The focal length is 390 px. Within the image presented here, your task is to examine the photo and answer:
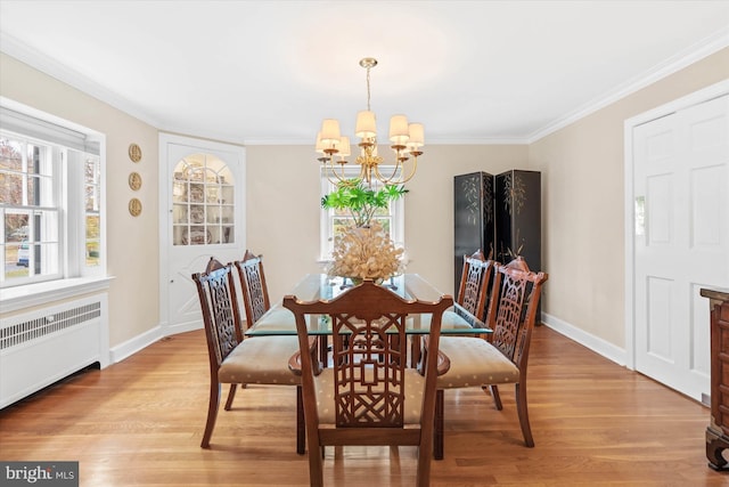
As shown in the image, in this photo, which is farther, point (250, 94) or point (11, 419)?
point (250, 94)

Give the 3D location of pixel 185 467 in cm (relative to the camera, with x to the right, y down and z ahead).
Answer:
(-90, 112, 197)

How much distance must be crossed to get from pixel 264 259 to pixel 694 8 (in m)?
4.58

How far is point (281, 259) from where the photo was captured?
5.14 metres

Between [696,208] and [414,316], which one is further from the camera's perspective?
[696,208]

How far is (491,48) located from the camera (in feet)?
8.64

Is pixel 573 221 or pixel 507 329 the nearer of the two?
pixel 507 329

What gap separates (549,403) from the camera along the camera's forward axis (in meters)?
2.67

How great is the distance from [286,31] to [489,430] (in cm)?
268

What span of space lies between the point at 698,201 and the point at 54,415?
4474 millimetres

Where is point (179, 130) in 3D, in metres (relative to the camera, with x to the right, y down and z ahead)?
(-2.14, -1.30, 4.55)

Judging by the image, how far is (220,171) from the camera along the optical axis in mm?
4945

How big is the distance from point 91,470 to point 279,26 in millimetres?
2577

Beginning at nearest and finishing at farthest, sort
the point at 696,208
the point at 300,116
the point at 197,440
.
1. the point at 197,440
2. the point at 696,208
3. the point at 300,116

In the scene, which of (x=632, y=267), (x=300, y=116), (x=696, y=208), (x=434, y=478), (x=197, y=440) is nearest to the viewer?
(x=434, y=478)

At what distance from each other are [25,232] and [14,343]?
898 mm

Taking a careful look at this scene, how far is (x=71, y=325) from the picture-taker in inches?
120

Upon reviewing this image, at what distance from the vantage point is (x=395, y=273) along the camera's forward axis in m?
2.36

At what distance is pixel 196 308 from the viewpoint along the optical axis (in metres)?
4.79

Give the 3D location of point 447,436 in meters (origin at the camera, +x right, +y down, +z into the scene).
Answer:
(0.48, 1.11, 2.27)

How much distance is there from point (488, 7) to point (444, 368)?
6.29ft

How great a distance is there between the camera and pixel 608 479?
186 cm

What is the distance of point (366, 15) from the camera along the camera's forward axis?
2.21 metres
